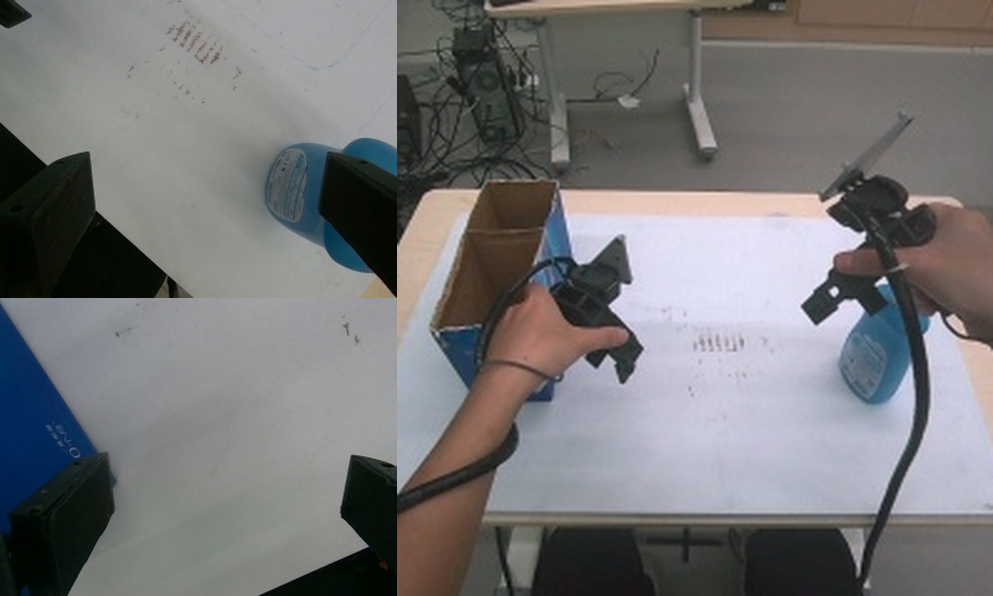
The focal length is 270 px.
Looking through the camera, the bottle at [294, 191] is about 241mm away.
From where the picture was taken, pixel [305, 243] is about 328mm away.
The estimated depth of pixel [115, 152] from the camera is 331mm.
